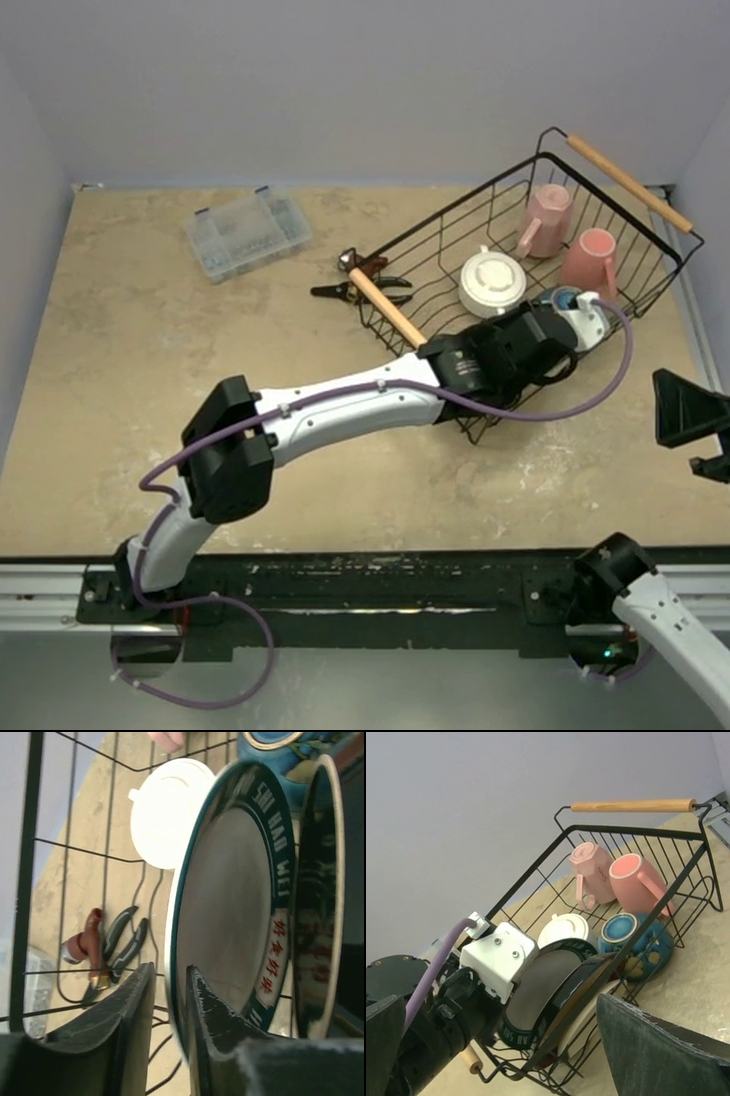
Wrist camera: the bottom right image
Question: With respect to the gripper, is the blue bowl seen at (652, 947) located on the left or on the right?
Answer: Right, judging by the image.

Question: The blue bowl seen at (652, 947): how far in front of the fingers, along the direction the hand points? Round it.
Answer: Roughly 10 in ahead of the tips.

